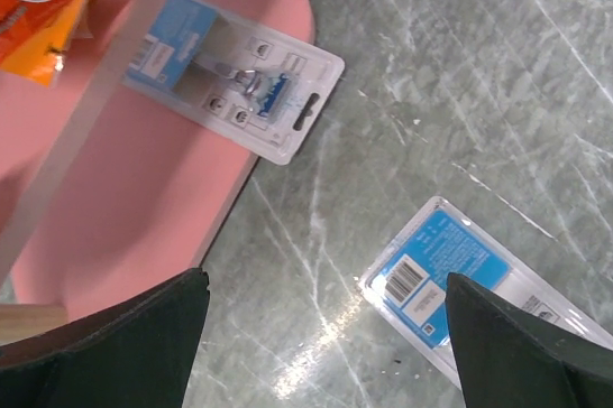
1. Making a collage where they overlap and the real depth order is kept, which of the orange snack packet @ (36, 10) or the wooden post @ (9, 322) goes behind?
the wooden post
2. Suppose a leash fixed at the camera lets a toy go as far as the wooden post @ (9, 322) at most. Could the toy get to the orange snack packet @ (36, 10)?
yes
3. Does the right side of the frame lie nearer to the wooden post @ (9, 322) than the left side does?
no
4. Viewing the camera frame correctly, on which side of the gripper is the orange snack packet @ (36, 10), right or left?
left
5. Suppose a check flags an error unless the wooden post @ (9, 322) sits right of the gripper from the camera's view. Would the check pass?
no
